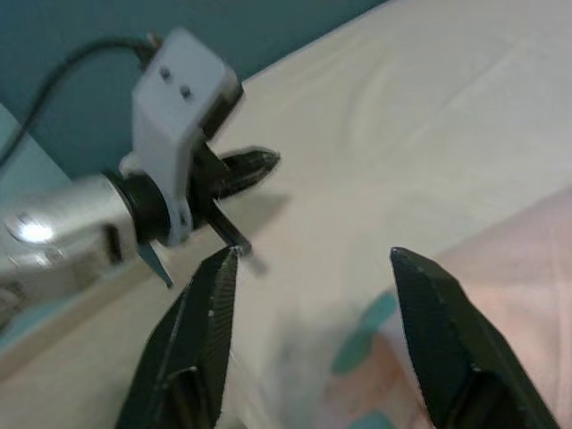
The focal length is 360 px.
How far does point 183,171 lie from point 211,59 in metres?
0.06

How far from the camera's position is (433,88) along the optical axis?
0.46m

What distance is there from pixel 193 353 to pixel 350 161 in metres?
0.36

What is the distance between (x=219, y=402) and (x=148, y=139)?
0.16m

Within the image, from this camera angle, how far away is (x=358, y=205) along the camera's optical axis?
35.3 cm

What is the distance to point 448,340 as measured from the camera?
0.240 ft

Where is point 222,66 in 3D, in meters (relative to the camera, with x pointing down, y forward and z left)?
(-0.066, 0.167, 0.032)

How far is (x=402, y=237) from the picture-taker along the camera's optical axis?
30.4cm

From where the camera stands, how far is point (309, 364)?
0.26 meters

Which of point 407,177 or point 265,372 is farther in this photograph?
point 407,177

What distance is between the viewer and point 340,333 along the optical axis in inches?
10.20

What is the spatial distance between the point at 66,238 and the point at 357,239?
223mm

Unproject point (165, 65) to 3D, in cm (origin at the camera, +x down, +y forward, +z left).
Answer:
(-7.1, 17.7, 6.2)

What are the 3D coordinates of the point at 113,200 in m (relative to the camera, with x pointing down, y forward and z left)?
(-0.004, 0.207, 0.103)

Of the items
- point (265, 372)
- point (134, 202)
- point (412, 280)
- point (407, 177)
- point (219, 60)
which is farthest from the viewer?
point (407, 177)

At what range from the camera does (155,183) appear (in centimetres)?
22.1

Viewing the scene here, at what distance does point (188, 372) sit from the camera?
64 millimetres

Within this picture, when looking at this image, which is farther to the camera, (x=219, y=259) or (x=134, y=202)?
(x=134, y=202)

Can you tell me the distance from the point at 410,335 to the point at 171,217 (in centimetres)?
17.3

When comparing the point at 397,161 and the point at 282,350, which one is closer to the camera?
the point at 282,350

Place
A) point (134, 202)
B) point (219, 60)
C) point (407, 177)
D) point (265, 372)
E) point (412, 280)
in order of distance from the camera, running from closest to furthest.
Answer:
1. point (412, 280)
2. point (219, 60)
3. point (134, 202)
4. point (265, 372)
5. point (407, 177)

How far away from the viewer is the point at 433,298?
0.08 metres
